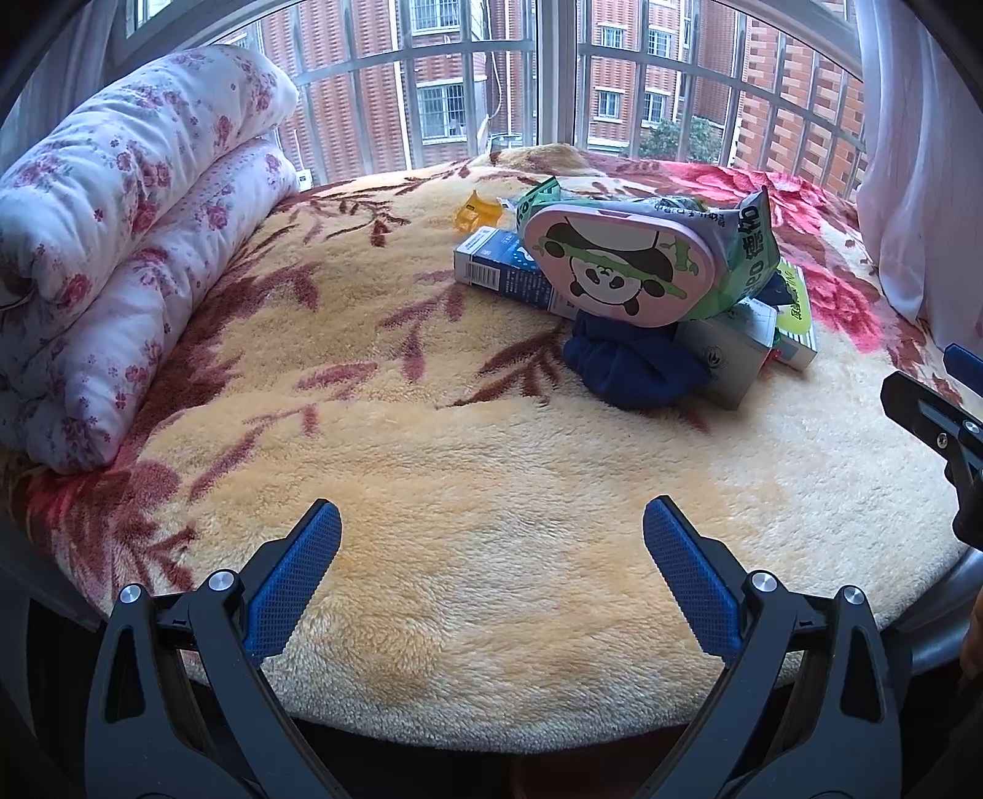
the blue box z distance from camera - 10.9 inches
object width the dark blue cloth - 2.0 inches
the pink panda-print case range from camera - 7.4 inches
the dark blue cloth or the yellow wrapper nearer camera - the dark blue cloth
